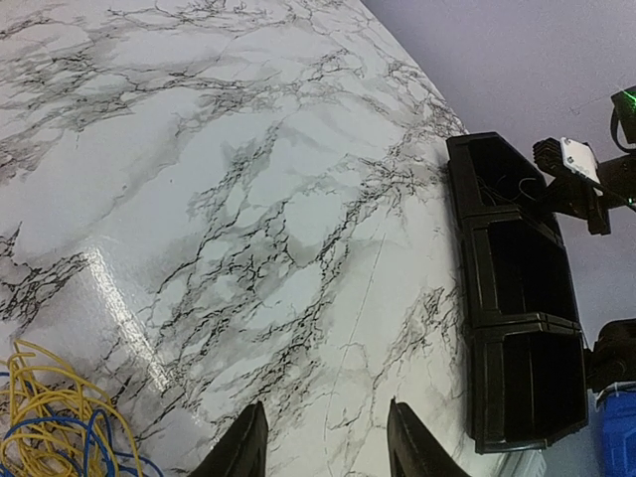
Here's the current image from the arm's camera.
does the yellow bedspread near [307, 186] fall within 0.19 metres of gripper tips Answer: I'd need a view that shows the yellow bedspread, and this one doesn't.
How far forward must the end effector still travel before its fingertips come level with the black tray near [517, 318] (metres)? Answer: The along-axis distance from the fingertips to the black tray near [517, 318] works out to 0.160 metres.
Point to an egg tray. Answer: The camera can't see the egg tray from here.
